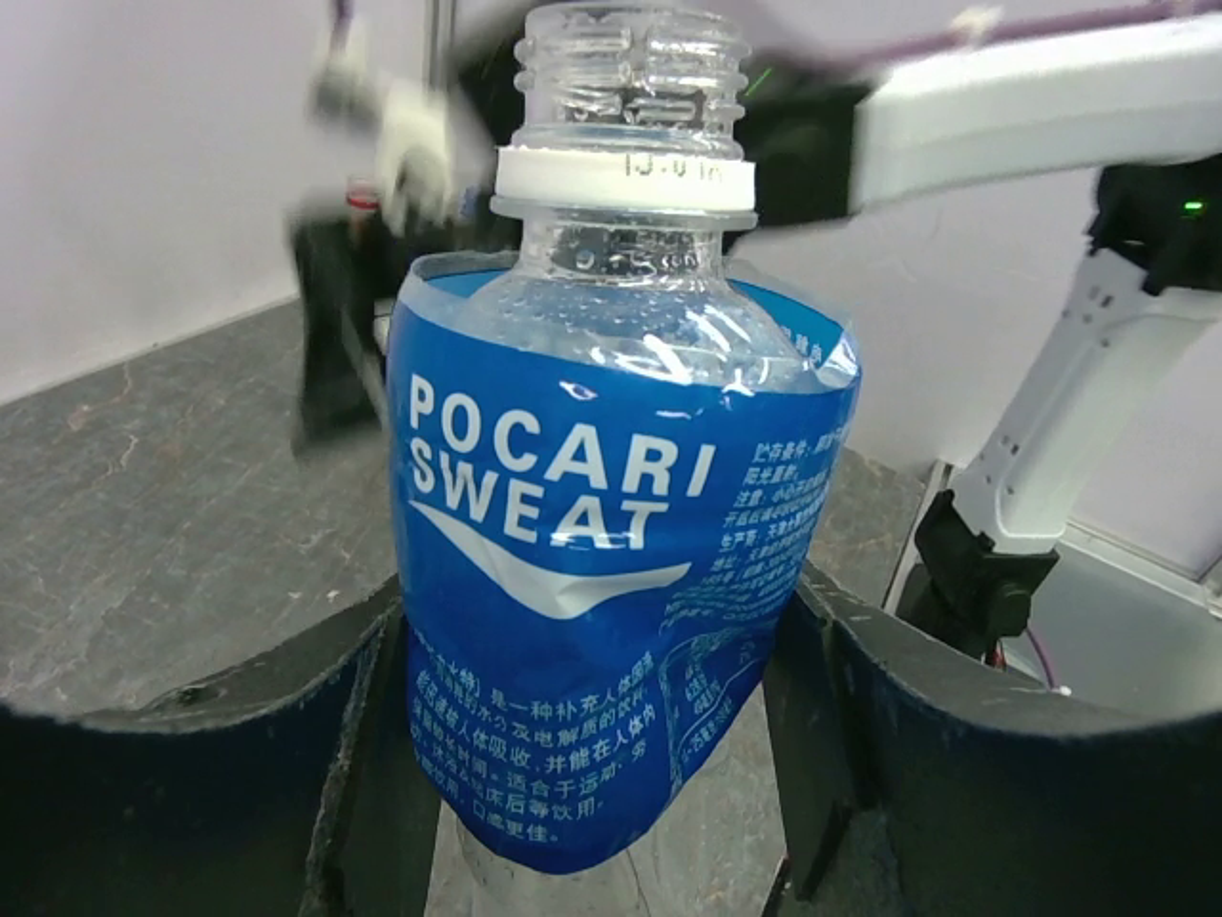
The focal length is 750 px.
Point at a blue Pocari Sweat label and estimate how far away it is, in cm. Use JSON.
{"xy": [604, 526], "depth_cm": 7.6}
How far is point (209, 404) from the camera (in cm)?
67.4
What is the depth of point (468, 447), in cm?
7.7
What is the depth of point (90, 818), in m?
0.05
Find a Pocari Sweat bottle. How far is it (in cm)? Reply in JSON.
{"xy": [617, 419], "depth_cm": 7.2}
